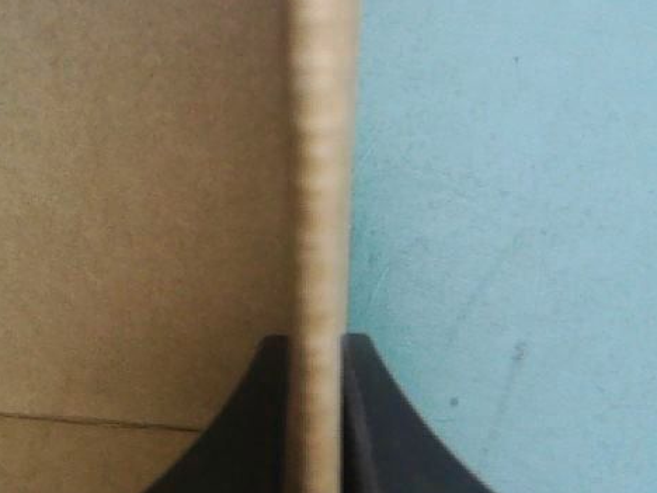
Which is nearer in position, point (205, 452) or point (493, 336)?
point (205, 452)

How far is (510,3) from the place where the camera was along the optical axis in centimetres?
35.7

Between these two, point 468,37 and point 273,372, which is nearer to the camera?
point 273,372

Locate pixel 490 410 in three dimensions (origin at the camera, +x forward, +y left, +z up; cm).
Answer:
(33.2, -7.5, -7.6)

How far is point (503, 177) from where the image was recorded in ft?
1.14

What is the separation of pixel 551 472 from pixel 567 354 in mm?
54

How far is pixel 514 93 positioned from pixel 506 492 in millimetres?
191

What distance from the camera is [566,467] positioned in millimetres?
329

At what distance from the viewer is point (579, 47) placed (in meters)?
0.35

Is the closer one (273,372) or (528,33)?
(273,372)

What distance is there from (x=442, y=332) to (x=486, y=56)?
142 mm

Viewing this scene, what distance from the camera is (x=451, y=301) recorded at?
1.111 feet

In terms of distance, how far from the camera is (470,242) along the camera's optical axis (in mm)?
342

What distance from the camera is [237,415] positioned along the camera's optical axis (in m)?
0.09

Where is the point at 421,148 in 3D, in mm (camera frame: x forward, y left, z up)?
(348, -47, 50)

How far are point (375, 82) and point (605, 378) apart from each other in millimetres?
180

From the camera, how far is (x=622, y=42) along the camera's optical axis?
1.165 ft

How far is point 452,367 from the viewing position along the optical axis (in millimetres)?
335

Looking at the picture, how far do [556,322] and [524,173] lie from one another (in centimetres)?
7.4

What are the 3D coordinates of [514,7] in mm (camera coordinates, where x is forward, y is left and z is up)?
(357, -96, 124)

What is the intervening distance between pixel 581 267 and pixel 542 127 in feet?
0.24
